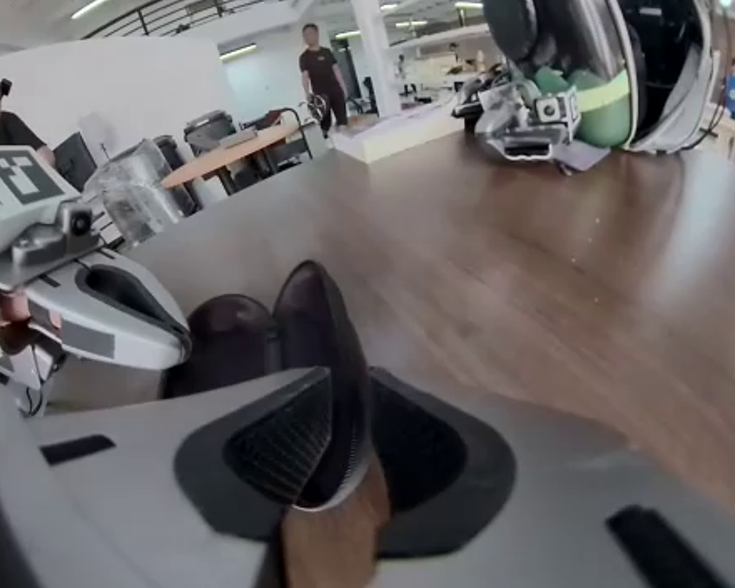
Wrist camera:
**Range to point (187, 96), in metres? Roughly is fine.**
~2.1 meters

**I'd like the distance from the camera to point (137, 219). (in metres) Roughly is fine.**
~1.7 meters

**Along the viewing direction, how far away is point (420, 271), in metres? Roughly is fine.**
~0.2 meters

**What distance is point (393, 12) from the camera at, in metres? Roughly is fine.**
~1.8 meters

